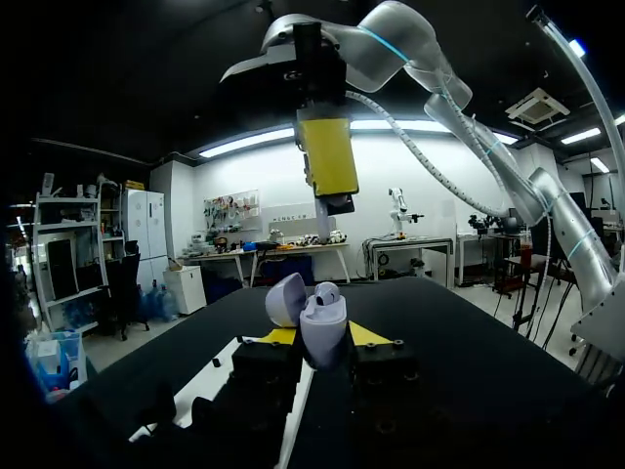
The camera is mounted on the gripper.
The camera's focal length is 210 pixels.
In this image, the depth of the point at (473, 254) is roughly 281 cm.
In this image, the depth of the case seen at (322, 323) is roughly 10 cm.
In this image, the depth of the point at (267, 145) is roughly 314 cm.
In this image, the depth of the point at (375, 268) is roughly 233 cm.
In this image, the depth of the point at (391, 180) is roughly 297 cm.
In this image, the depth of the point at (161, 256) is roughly 258 cm.
